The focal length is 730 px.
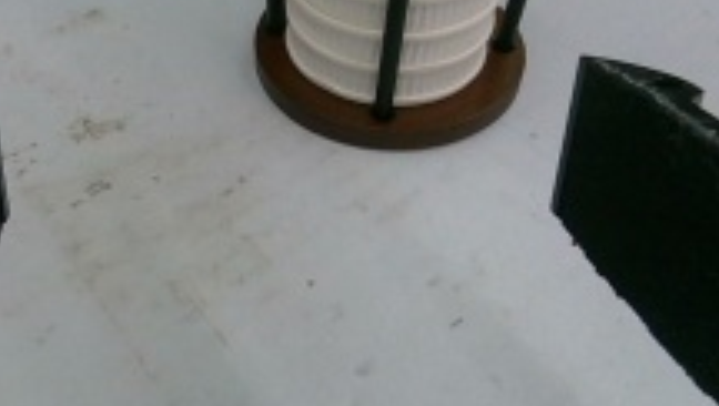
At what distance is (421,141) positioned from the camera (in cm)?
26.7

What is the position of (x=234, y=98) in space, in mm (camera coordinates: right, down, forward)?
(-49, -41, 281)

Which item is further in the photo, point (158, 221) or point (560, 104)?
point (560, 104)

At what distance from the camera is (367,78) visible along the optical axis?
0.844 ft

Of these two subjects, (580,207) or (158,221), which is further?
(158,221)

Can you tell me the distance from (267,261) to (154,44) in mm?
123

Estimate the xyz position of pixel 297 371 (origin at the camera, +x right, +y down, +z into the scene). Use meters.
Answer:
(-0.018, 0.048, 0.211)

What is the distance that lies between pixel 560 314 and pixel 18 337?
16.2 cm

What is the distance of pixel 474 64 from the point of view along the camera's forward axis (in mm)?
273

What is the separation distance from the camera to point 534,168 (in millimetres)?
271

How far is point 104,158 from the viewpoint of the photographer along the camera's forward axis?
255mm

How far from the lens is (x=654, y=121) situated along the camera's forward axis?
9.6 centimetres

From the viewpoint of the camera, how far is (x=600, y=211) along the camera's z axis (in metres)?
0.109

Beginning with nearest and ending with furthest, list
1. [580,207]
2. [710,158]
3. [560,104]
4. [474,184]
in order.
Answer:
[710,158] < [580,207] < [474,184] < [560,104]

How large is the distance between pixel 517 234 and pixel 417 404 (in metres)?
0.070

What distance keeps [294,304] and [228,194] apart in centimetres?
4.9

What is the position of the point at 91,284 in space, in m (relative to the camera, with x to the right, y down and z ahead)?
(-0.084, 0.026, 0.220)

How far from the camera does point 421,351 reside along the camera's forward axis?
21.9 centimetres

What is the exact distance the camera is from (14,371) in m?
0.199

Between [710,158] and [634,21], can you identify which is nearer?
[710,158]

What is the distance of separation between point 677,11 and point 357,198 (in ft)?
0.600

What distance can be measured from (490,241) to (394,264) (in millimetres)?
33

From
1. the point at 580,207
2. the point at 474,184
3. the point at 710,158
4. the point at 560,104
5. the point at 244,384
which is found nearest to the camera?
the point at 710,158
